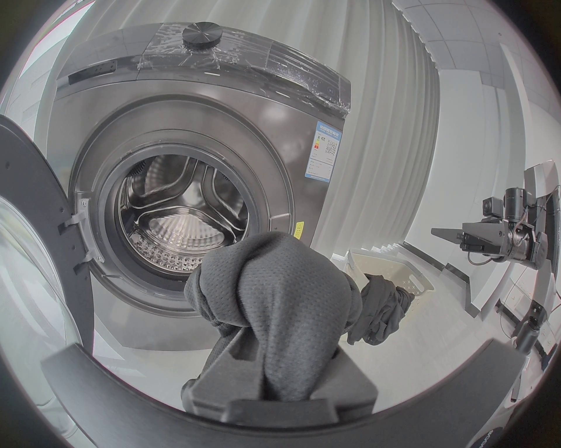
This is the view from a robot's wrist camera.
please estimate depth for the point at (166, 132)
Give it in centimetres. Tell me briefly.
Answer:
I'd estimate 17.0 cm.
What depth would a depth sensor at the camera report for the drum near (176, 217)? Give it in centimetres. Tell me briefly.
Answer:
Roughly 48.6 cm.
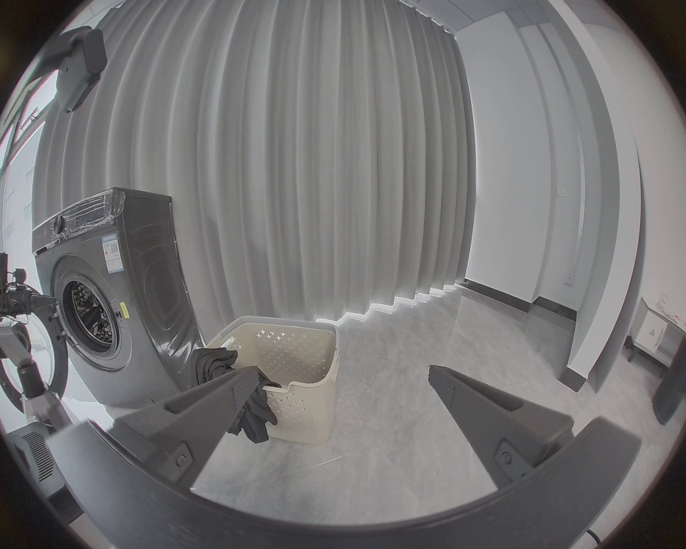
please estimate depth for the floor near (429, 429)
Give it in centimetres. Tell me briefly.
Answer:
I'd estimate 49.9 cm.
What depth would a depth sensor at the camera report for the laundry basket near (307, 411)? Give it in centimetres. Tell me briefly.
Answer:
Roughly 39.2 cm.
